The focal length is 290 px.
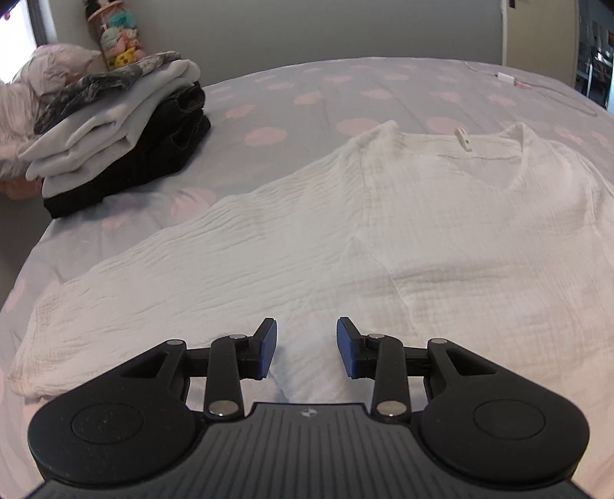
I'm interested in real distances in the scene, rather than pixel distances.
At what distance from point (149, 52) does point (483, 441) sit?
229.4cm

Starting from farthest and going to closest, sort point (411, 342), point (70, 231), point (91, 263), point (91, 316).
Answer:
1. point (70, 231)
2. point (91, 263)
3. point (91, 316)
4. point (411, 342)

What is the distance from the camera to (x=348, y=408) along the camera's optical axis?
61 mm

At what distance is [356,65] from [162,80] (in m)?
0.657

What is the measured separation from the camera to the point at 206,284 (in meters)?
0.247

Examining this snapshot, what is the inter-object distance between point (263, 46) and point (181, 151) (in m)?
1.576

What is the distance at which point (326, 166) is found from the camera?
0.332 m

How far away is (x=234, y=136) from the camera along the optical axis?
0.463m

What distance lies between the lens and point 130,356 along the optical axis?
20.6cm

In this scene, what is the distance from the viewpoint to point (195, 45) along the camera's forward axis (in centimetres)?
138.7

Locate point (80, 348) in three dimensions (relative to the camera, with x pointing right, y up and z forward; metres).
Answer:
(-0.242, -0.096, 0.215)

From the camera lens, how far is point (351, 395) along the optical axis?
16.8 cm

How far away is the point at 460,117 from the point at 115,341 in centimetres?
60.2

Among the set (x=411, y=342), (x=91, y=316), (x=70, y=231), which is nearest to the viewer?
(x=411, y=342)

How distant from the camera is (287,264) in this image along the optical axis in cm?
24.8

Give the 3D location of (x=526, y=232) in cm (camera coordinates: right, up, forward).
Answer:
(21.7, 2.5, 22.7)

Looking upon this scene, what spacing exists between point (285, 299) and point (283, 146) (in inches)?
10.34

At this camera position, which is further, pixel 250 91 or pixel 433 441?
pixel 250 91

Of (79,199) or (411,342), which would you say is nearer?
(411,342)

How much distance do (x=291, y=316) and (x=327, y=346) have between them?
38 millimetres

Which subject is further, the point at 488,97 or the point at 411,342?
the point at 488,97

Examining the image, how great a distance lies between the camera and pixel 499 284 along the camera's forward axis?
198mm

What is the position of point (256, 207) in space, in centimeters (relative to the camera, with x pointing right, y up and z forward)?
(-6.1, 5.6, 30.9)
